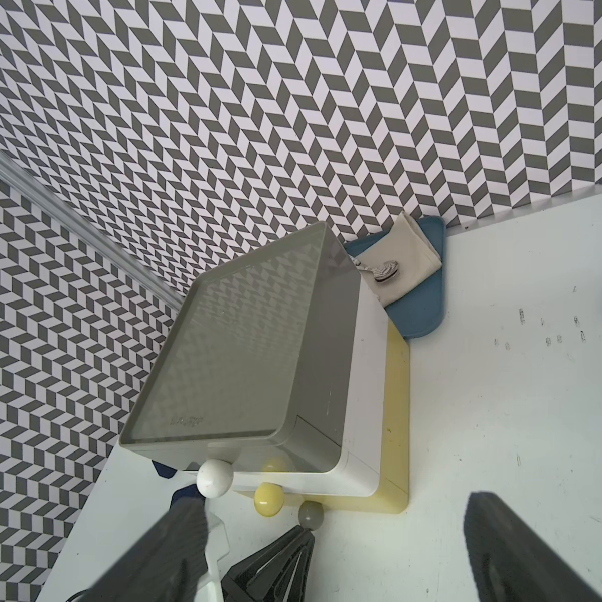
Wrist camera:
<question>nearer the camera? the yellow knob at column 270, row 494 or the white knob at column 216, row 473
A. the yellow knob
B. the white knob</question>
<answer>B. the white knob</answer>
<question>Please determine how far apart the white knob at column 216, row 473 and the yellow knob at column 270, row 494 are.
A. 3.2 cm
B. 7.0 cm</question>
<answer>B. 7.0 cm</answer>
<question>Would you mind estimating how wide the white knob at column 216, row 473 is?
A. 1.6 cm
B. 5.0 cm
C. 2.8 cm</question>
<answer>C. 2.8 cm</answer>
